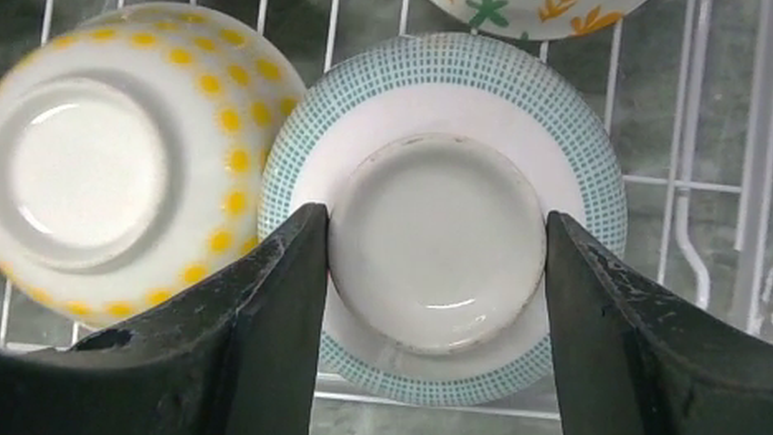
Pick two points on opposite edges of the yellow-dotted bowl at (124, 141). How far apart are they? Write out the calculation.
Physical size ≈ 10.0 cm
Edge pixels: (75, 319), (173, 5)
Apparent size = √((173 - 75)² + (319 - 5)²) = 329 px
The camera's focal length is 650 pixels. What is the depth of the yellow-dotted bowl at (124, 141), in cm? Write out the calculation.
Depth = focal length · physical size / apparent size = 650 · 10.0 / 329 = 19.8 cm
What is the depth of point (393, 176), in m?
0.14
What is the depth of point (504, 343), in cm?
15.0
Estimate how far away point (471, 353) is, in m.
0.15
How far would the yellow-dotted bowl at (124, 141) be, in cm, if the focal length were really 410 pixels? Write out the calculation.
Depth = focal length · physical size / apparent size = 410 · 10.0 / 329 = 12.5 cm
